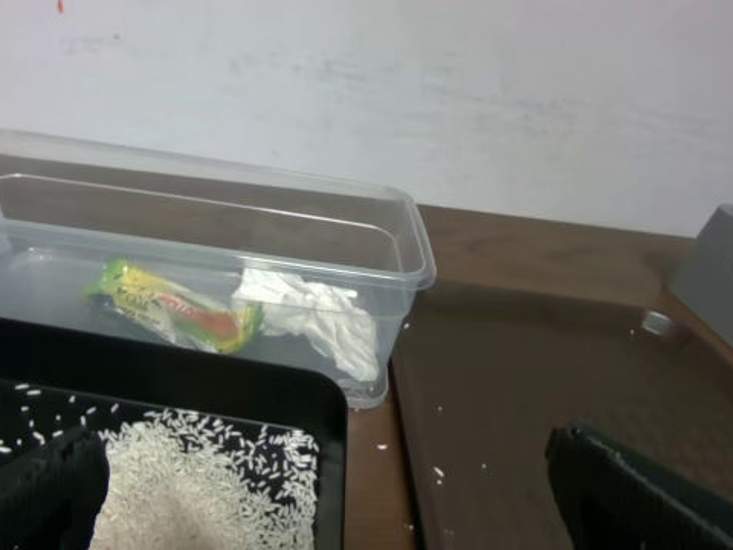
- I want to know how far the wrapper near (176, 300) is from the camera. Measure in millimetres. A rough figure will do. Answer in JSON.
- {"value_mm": 279}
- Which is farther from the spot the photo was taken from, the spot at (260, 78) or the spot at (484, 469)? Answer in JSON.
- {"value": "spot at (260, 78)"}
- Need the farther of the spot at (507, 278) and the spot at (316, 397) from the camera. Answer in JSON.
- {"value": "spot at (507, 278)"}
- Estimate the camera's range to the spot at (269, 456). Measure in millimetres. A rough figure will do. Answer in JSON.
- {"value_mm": 279}
